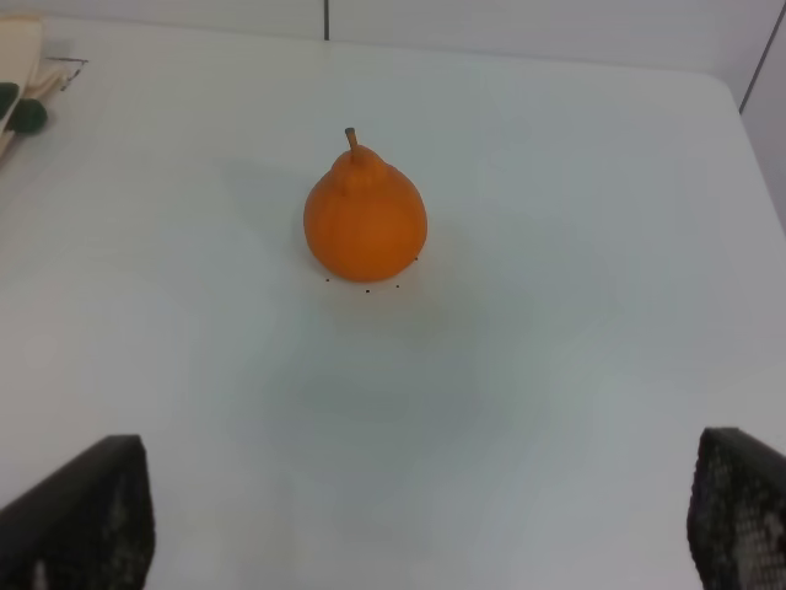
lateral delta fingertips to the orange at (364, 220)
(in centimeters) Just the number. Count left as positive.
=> +1.1
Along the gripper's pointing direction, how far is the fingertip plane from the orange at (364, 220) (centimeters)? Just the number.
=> 30.5
